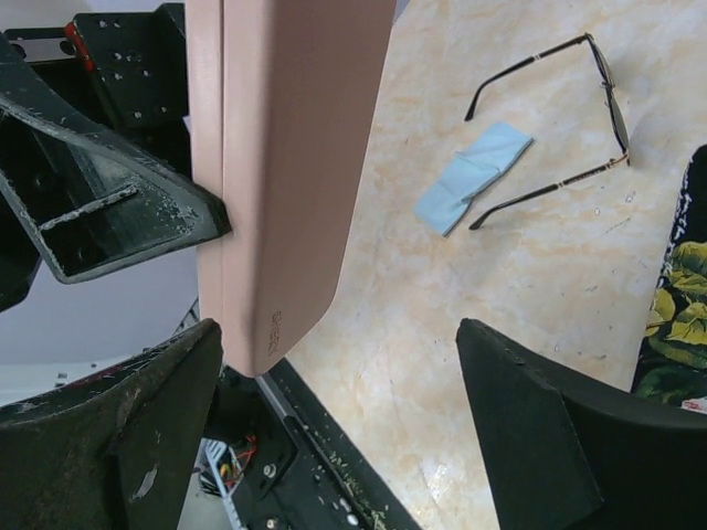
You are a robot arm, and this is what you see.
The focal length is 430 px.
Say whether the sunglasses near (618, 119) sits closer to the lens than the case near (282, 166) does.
Nope
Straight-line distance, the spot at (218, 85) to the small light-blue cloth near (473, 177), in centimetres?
36.7 cm
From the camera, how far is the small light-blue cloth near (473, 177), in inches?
17.5 in
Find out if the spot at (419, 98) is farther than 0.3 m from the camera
Yep
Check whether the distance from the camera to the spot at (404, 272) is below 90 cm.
Yep
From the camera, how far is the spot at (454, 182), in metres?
0.459 m
